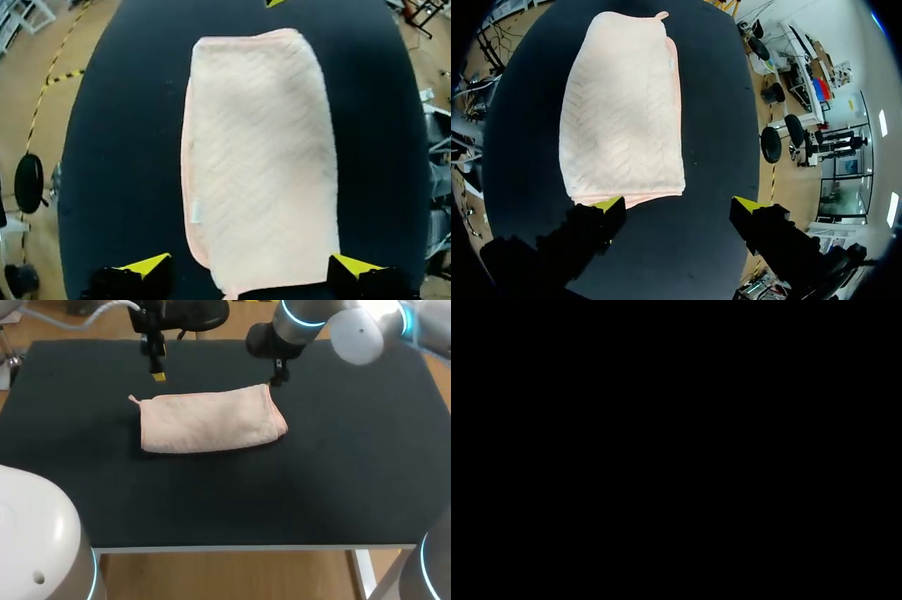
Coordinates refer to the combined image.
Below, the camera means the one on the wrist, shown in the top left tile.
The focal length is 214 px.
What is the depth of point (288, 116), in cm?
25.5
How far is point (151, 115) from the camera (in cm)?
28.1
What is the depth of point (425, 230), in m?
0.28
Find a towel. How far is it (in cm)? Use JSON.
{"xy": [259, 159], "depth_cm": 25.2}
